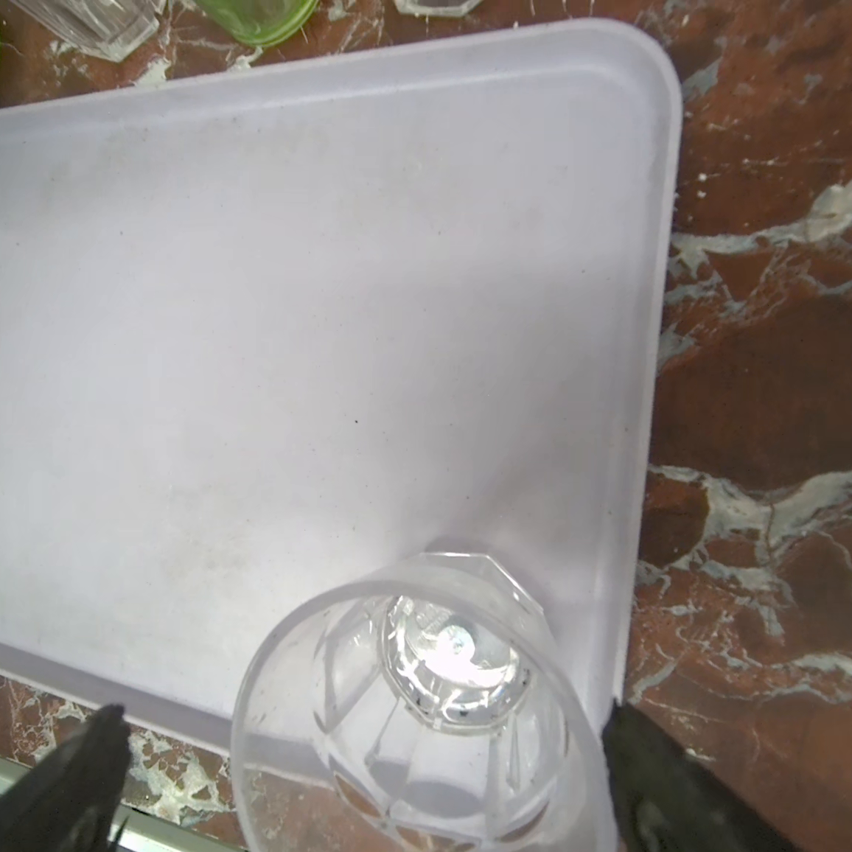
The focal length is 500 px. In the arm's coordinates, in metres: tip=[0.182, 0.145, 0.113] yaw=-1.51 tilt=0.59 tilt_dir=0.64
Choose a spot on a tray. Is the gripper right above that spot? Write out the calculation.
Tray: pixel (278, 305)
Spot straight below the gripper: (451, 600)
Offset right in the image ≈ -0.078 m
Offset up in the image ≈ 0.110 m
Image right, in the arm's axes = (cos(yaw), sin(yaw)) = (cos(-1.51), sin(-1.51)) = (0.061, -0.998)
Image up, in the arm's axes = (-sin(yaw), cos(yaw)) = (0.998, 0.061)
Move = offset right × image right + offset up × image up = -0.078 × (0.061, -0.998) + 0.110 × (0.998, 0.061) = (0.105, 0.085) m
Target = tip + move = (0.182, 0.145) + (0.105, 0.085) = (0.287, 0.230) m
Length of the move = √(0.105² + 0.085²) = 0.135 m
Lined up (within 0.02 m)? 0.135 ≥ 0.02, so no
